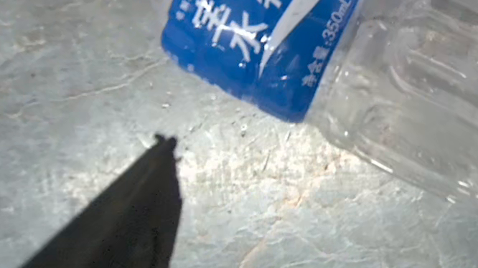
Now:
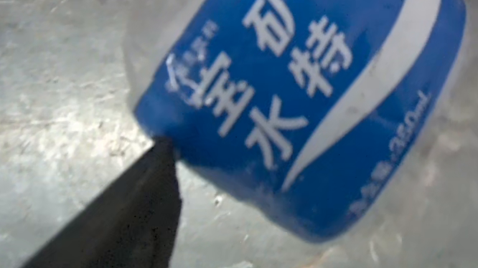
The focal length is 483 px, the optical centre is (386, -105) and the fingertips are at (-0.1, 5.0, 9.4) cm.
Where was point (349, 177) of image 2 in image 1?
[298, 58]
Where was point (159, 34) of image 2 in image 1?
out of view
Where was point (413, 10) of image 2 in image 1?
out of view
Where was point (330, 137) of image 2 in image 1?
[282, 33]
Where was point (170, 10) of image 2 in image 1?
out of view
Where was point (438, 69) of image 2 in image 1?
out of view
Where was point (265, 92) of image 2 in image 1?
[237, 10]
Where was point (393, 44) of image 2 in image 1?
out of view
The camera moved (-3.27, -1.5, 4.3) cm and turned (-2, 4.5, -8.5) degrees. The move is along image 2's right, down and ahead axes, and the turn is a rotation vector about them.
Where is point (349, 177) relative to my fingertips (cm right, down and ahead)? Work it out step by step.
In image 1: (298, 58)
Lens distortion: small
With the camera's turn undone = (298, 58) rotated by (2, -4.5, 8.5) degrees = (237, 25)
Disparity in y = 25 - 177 = -152 px
Pixels from centre = 25 - (-105) = 130 px
Depth = (focal length * move down - pixels from centre * move ahead) / disparity = (483 * (-1.5) - 130 * 4.3) / (-152) = (-724.5 - 559) / (-152) = -1283.5 / (-152) = 8.4 cm
Right of the camera ≈ -0.7 cm
Down from the camera ≈ 4.6 cm
Offset = (right, down, depth) - fingertips = (-0.7, 4.6, 8.4) - (-0.1, 5.0, 9.4) = (-0.6, -0.4, -1.0) cm
Between the fingers? yes
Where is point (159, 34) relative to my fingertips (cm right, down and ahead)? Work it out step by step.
In image 1: out of view, so can't triangulate
Depth ≈ 9.0 cm
Right of the camera ≈ -4.2 cm
Down from the camera ≈ 2.4 cm
Offset = (right, down, depth) - fingertips = (-4.2, 2.4, 9.0) - (-0.1, 5.0, 9.4) = (-4.1, -2.6, -0.4) cm
Between the fingers? no
